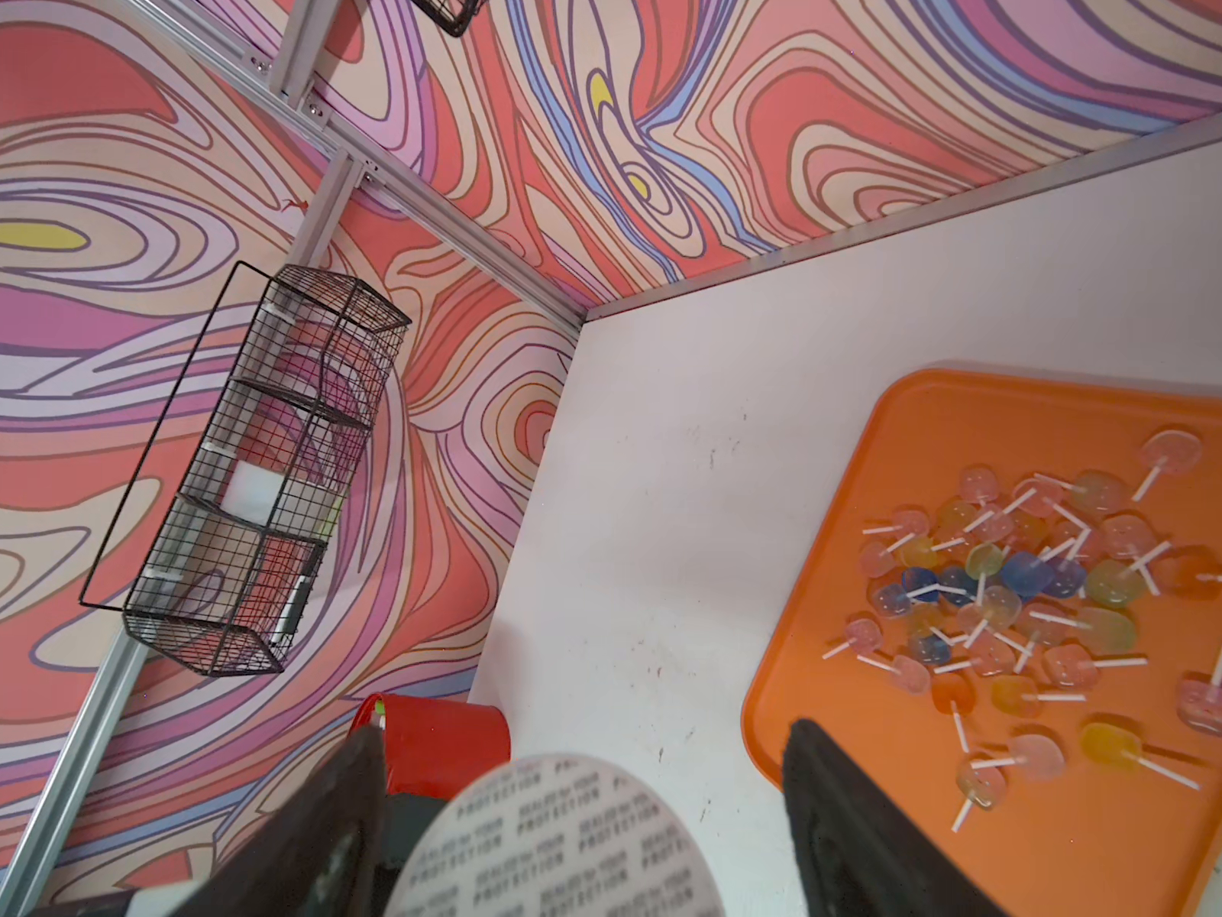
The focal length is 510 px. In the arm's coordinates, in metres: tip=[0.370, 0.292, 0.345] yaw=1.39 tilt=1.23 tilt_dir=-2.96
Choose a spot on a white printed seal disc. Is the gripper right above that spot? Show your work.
White printed seal disc: at (554, 842)
Where the gripper would land: (592, 750)
Offset right in the image ~ 0.002 m
Offset up in the image ~ -0.013 m
Image right, in the arm's axes = (cos(yaw), sin(yaw)) = (cos(1.39), sin(1.39)) = (0.180, 0.984)
Image up, in the arm's axes = (-sin(yaw), cos(yaw)) = (-0.984, 0.180)
Move = offset right * image right + offset up * image up = 0.002 * (0.180, 0.984) + (-0.013) * (-0.984, 0.180) = (0.013, 0.000) m
Target = tip + move = (0.370, 0.292) + (0.013, 0.000) = (0.383, 0.292) m
Length of the move = sqrt(0.013**2 + 0.000**2) = 0.013 m
Lined up (within 0.02 m)? 0.013 < 0.02, so yes
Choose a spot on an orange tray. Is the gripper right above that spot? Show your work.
Orange tray: at (913, 429)
Where the gripper would land: (592, 750)
Offset right in the image ~ 0.031 m
Offset up in the image ~ 0.229 m
Image right, in the arm's axes = (cos(yaw), sin(yaw)) = (cos(1.39), sin(1.39)) = (0.180, 0.984)
Image up, in the arm's axes = (-sin(yaw), cos(yaw)) = (-0.984, 0.180)
Move = offset right * image right + offset up * image up = 0.031 * (0.180, 0.984) + 0.229 * (-0.984, 0.180) = (-0.220, 0.072) m
Target = tip + move = (0.370, 0.292) + (-0.220, 0.072) = (0.150, 0.364) m
Length of the move = sqrt((-0.220)**2 + 0.072**2) = 0.231 m
Lined up (within 0.02 m)? 0.231 >= 0.02, so no
